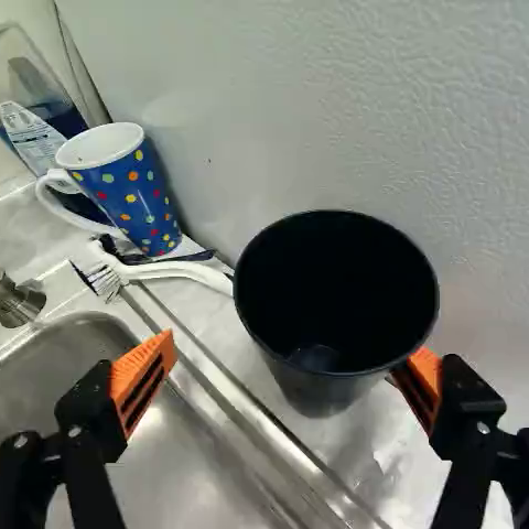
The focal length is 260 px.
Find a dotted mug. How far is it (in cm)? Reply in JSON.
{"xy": [107, 162], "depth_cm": 24.6}
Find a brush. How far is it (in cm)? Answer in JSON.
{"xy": [105, 274], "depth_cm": 30.1}
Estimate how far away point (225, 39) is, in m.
0.14
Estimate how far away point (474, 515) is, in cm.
7.6
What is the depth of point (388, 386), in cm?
24.3
